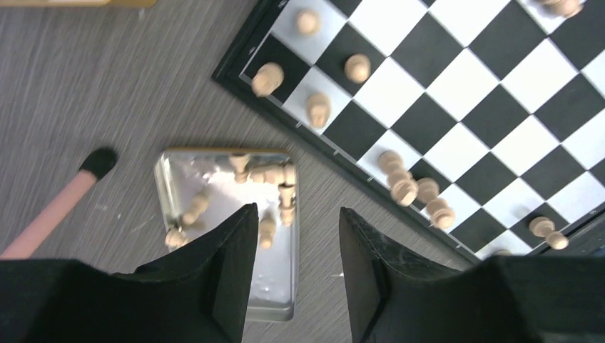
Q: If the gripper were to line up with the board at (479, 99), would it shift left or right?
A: right
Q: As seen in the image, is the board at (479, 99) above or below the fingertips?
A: above
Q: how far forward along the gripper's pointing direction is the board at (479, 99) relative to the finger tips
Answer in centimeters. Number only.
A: 9.4
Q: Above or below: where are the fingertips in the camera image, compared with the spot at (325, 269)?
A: above
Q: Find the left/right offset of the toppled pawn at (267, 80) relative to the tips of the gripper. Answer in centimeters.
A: 1.7 left
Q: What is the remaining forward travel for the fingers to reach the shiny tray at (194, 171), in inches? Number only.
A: 3.6
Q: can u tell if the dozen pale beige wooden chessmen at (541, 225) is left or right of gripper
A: right
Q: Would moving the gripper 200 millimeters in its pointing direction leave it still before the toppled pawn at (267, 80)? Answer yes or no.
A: no
